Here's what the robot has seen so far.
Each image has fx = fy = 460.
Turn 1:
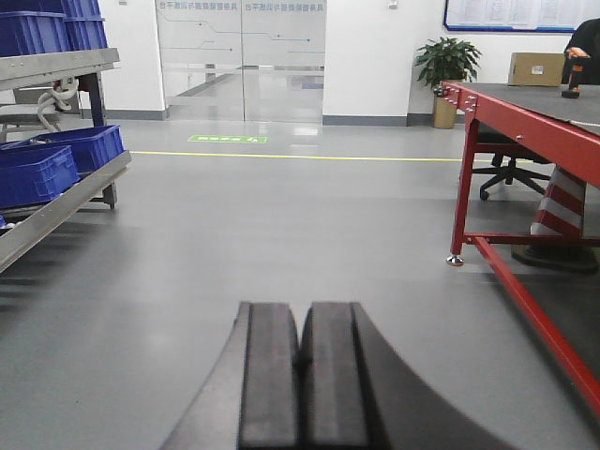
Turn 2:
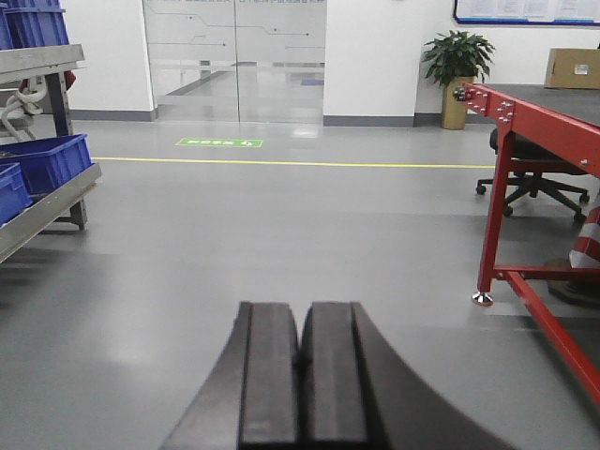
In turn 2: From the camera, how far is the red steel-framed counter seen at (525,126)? around 1.49 m
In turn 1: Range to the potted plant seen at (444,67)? around 4.86 m
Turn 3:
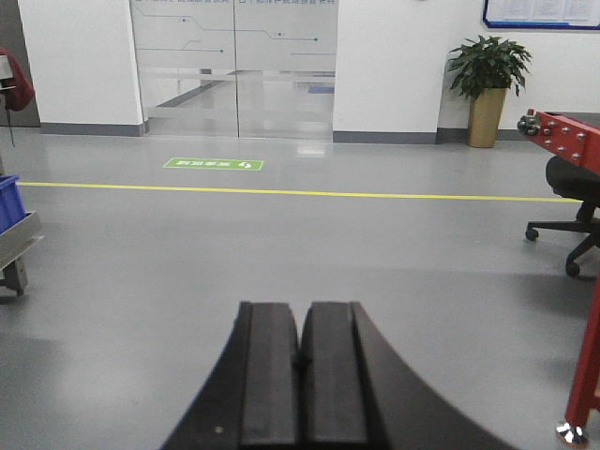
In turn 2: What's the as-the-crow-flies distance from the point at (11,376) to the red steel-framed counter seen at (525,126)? around 1.78 m
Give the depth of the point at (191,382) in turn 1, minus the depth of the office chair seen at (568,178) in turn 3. -0.63 m
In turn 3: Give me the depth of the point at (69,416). around 1.28 m
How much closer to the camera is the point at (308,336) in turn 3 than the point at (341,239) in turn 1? 2.28 m
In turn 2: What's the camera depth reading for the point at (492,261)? around 1.75 m
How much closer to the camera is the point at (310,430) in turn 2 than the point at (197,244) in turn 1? 2.23 m
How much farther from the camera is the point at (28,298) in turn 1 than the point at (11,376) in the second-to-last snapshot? 0.43 m
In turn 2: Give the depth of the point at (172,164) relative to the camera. around 3.53 m
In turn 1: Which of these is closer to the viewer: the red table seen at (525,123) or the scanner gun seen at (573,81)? the red table
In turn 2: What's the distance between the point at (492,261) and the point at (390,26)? around 3.50 m
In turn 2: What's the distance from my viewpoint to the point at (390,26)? around 4.61 m
